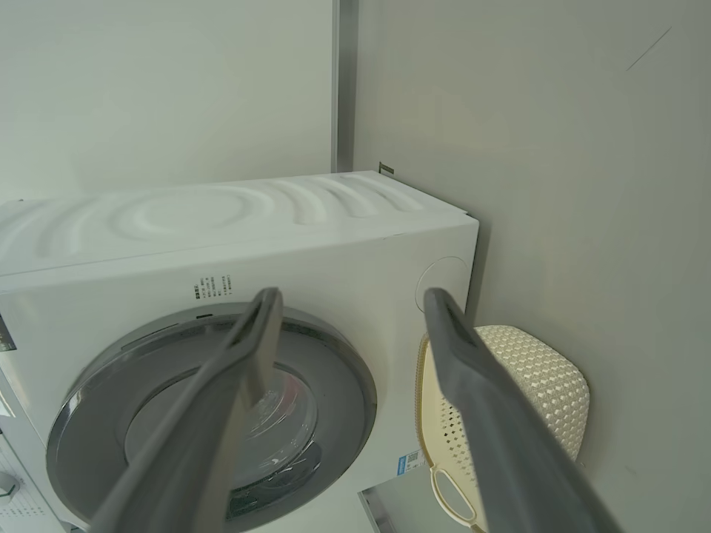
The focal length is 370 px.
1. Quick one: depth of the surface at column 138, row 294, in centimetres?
43 centimetres
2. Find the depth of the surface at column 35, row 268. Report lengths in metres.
0.41 metres
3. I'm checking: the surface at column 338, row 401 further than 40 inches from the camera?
No
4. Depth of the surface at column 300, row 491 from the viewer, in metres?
0.64 metres
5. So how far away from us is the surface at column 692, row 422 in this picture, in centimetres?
35 centimetres
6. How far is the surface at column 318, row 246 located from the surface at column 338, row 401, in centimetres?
26 centimetres
